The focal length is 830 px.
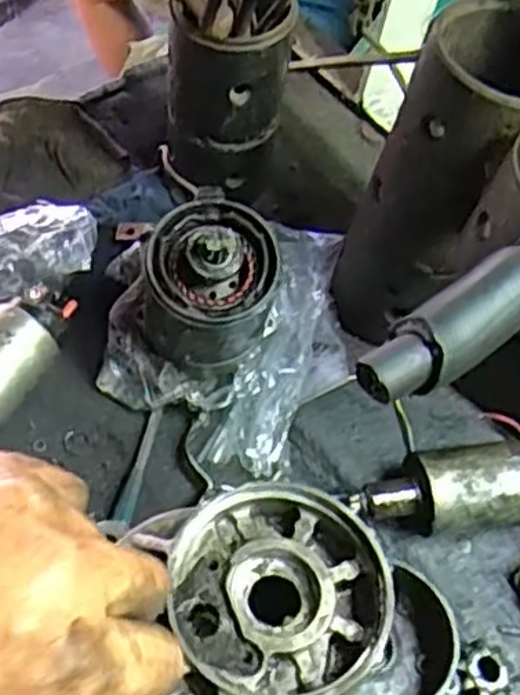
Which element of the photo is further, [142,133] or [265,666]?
[142,133]

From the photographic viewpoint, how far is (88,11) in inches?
56.26

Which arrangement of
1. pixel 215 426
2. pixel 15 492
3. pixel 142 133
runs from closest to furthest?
pixel 15 492 → pixel 215 426 → pixel 142 133

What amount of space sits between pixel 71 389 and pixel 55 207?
126mm

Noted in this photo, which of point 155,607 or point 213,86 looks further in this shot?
point 213,86

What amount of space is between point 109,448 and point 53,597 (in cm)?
31.7

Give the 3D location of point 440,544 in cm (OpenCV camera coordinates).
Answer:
(11.0, 12.1, 53.4)

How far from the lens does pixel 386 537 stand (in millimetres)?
533

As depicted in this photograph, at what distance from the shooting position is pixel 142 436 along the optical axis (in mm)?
545

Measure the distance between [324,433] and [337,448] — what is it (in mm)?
13

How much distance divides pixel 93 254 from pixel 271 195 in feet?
0.493

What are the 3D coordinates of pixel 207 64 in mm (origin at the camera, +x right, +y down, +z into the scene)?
(-33, -176, 509)

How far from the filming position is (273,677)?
29.6 centimetres

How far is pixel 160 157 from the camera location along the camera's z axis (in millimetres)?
633

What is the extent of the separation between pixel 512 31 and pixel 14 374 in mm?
355

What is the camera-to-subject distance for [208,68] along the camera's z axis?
50.9 cm

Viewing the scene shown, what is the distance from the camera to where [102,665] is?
9.19 inches

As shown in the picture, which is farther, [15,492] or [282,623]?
[282,623]

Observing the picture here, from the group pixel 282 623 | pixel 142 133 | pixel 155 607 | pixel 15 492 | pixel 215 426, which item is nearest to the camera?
pixel 15 492

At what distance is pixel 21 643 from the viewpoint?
224mm

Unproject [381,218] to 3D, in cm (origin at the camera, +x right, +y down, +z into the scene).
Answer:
(7.5, -8.1, 52.9)

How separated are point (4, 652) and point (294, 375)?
354 millimetres

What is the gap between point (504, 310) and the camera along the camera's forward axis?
33.5cm
